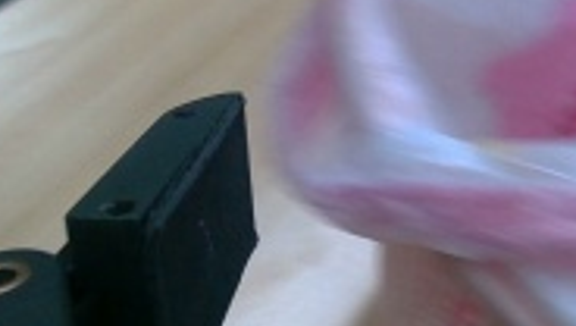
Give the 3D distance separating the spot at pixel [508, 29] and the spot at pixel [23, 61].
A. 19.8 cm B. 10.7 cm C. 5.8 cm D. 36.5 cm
D
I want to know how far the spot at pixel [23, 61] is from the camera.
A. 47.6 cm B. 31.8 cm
A
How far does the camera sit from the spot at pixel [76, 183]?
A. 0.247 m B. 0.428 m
B
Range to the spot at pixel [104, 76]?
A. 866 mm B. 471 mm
B
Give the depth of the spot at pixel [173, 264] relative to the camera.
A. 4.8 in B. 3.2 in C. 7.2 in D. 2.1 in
B
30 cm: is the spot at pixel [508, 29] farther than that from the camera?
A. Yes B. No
B
